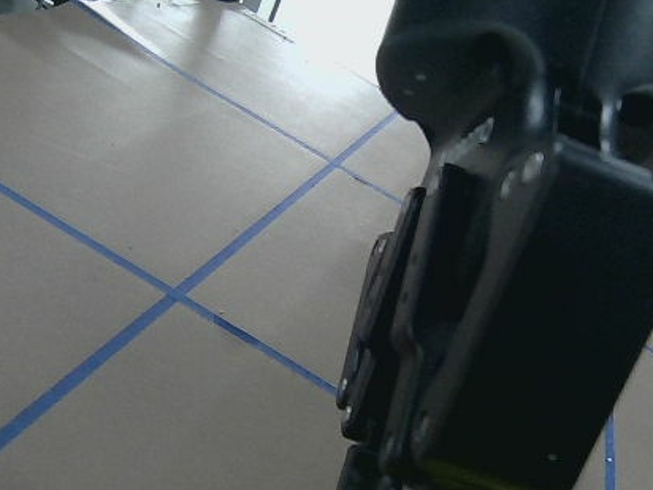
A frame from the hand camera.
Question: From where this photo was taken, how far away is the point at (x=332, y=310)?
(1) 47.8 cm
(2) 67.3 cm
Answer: 2

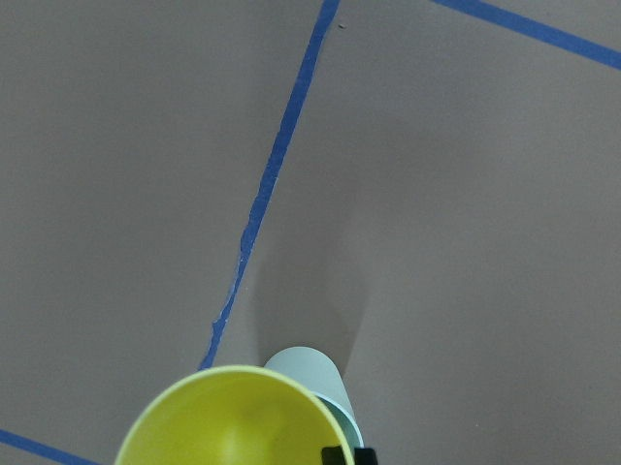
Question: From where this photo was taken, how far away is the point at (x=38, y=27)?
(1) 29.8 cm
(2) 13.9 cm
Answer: 1

